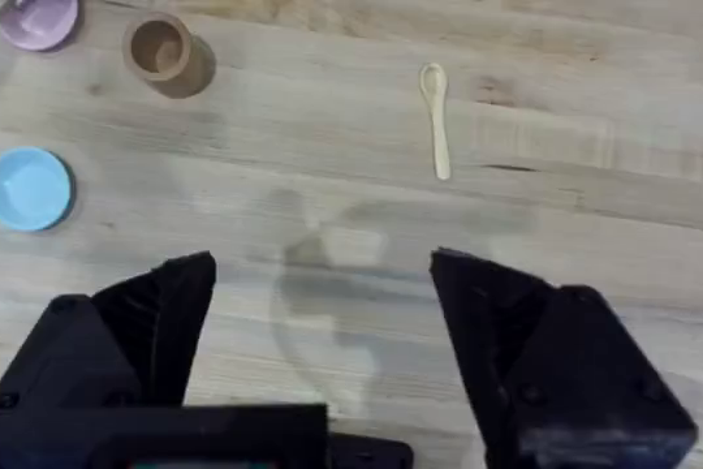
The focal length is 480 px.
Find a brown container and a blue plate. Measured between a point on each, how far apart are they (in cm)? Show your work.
Brown container: at (167, 56), depth ≈ 43.8 cm
Blue plate: at (29, 184), depth ≈ 45.1 cm
Difference across the image ≈ 17.8 cm
Depth difference = 45.1 − 43.8 = 1.3 cm
Straight-line distance = √(difference across the image² + depth difference²) = √(17.8² + 1.3²) = 17.8 cm
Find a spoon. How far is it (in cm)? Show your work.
Pixel: (434, 76)
Opposite edges: (432, 63), (443, 179)
Span in the image = √((443 − 432)² + (179 − 63)²) = 117 px
True span ≈ 11.3 cm
Distance = focal length × true span / span in the image = 480 × 11.3 / 117 = 46.4 cm
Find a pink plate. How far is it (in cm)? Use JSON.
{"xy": [37, 25], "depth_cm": 44.7}
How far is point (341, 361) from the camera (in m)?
0.46
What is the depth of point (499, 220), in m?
0.46
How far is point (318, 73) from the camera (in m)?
0.46
